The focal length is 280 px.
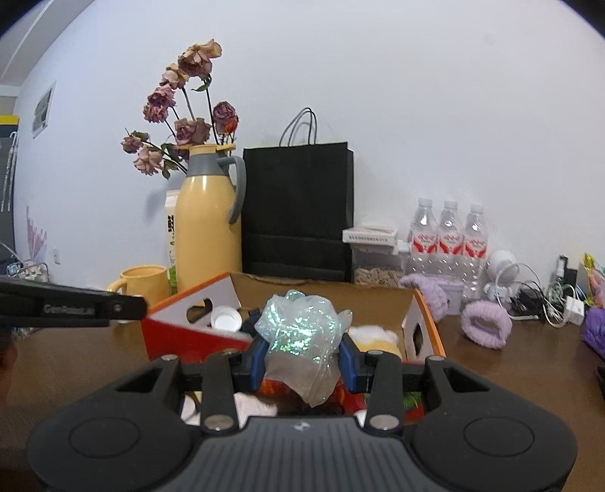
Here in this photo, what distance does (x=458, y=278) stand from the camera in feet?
1.825

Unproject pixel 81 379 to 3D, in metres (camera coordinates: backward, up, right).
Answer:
(-0.244, -0.131, -0.271)

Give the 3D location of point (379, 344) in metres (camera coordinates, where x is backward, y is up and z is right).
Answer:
(-0.263, -0.070, 0.075)

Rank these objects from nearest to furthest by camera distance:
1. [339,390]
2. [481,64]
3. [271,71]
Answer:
[339,390], [481,64], [271,71]

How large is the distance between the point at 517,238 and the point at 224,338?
0.673 meters

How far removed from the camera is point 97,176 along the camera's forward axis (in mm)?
904

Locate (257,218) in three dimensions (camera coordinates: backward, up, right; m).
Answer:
(-0.614, 0.122, -0.102)

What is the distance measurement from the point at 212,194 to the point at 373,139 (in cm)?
38.8

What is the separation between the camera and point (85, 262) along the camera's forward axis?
1.035m

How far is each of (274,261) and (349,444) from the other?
1.882 feet

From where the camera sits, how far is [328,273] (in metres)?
0.577

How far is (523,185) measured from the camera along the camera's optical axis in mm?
499

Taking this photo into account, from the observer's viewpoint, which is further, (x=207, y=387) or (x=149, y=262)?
(x=149, y=262)

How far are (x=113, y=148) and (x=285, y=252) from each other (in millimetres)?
879

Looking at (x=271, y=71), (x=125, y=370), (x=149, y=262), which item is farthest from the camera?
(x=149, y=262)

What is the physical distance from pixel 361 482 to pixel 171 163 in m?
0.710

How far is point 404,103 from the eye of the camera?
0.548 m

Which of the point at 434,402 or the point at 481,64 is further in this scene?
the point at 481,64

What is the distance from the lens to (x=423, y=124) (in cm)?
54.8

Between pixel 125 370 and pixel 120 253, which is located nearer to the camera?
pixel 125 370

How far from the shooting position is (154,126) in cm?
76.6

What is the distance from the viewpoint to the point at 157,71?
28.16 inches

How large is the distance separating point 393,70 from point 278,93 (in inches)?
11.92
